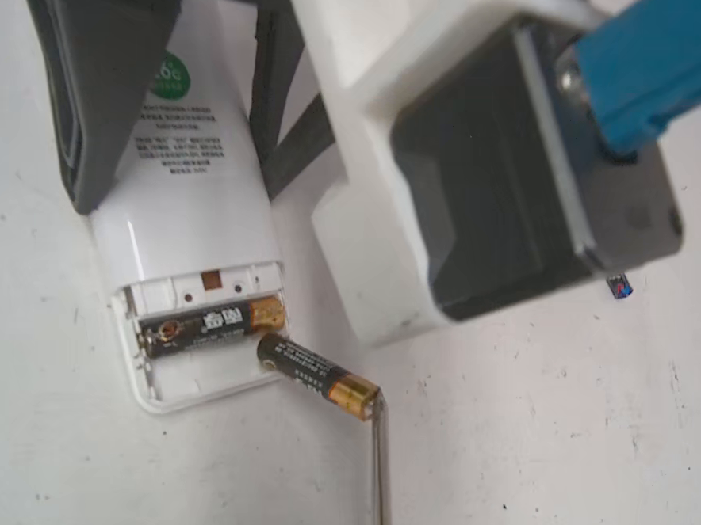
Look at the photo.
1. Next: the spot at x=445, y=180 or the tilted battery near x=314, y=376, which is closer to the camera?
The spot at x=445, y=180
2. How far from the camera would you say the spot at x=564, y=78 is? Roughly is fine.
3 inches
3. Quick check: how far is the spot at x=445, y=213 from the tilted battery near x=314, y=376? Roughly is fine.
4 inches
